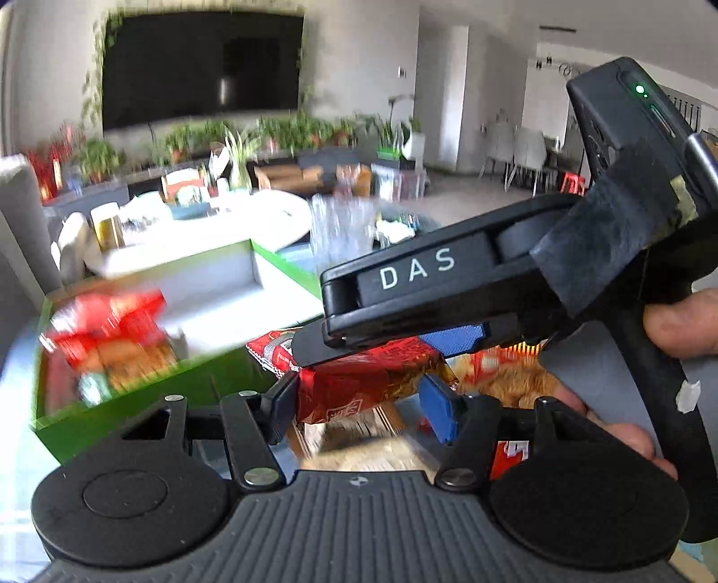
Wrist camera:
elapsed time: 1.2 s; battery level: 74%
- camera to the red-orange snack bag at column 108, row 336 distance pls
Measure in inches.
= 8.6
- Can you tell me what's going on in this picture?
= A hand-held black gripper is holding a shiny red packet above other snack packets on a table, beside an open box with more packets, in a bright room with plants and a large wall screen.
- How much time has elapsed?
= 1.2 s
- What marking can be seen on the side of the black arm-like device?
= It has the letters "DAS" printed in a light color.
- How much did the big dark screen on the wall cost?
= I can't tell the screen's price from a photo.
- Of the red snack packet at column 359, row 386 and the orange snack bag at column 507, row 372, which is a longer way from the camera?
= orange snack bag
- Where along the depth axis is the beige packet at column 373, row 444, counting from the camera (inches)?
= 8.2
